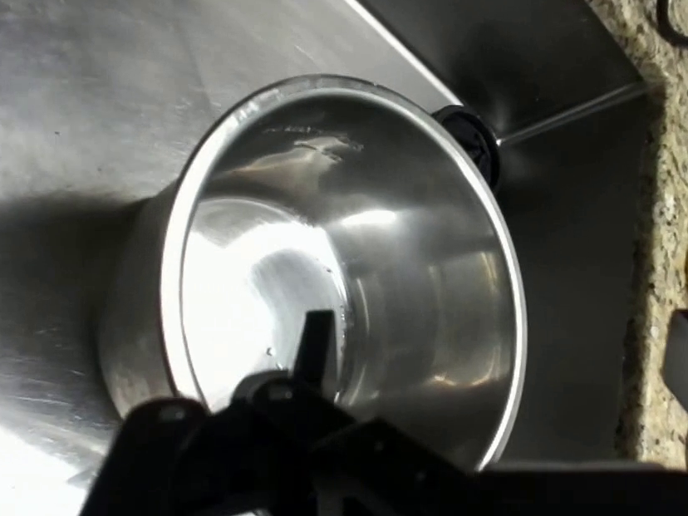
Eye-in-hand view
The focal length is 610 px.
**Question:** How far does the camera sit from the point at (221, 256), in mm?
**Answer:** 361 millimeters

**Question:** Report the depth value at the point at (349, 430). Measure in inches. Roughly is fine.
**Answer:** 4 inches

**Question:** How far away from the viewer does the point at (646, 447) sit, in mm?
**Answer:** 308 millimeters

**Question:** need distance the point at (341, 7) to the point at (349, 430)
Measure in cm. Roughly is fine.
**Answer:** 41 centimeters

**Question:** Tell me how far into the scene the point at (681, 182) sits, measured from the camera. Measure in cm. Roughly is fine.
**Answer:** 39 centimeters

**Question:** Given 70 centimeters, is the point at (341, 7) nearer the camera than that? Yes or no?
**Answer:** yes

